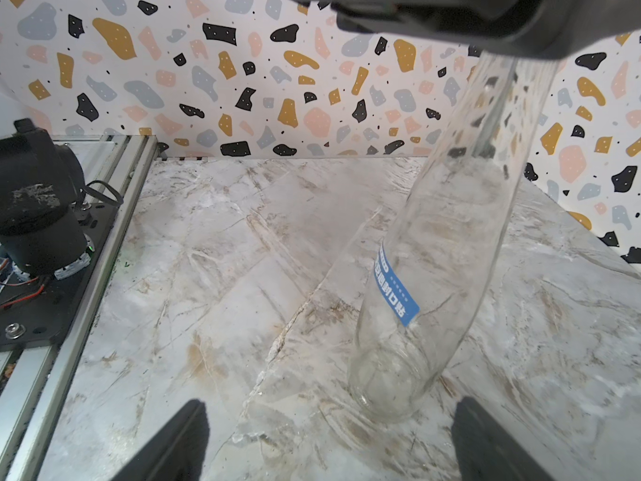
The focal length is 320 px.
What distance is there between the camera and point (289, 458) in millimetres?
249

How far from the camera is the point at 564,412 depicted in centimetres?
29.0

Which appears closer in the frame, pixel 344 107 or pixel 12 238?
pixel 12 238

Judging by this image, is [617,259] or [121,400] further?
[617,259]

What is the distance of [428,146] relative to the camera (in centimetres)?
73.5

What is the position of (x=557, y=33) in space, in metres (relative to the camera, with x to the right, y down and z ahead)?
(0.048, -0.039, 0.062)

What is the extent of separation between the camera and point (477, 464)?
0.265 ft

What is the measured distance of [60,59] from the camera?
0.509 metres

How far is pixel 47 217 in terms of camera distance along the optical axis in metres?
0.307

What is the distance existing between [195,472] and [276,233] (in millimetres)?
356

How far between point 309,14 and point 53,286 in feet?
1.705

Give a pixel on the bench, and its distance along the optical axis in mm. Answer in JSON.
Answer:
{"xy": [229, 247], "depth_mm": 410}

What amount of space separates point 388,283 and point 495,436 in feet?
0.392

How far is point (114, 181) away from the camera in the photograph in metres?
0.490

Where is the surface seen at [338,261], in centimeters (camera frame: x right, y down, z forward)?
(2.4, 2.5, 40.7)

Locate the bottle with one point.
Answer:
(438, 247)

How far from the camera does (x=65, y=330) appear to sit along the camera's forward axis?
0.306m

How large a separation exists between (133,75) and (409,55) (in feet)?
1.641

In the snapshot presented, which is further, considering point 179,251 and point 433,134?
point 433,134
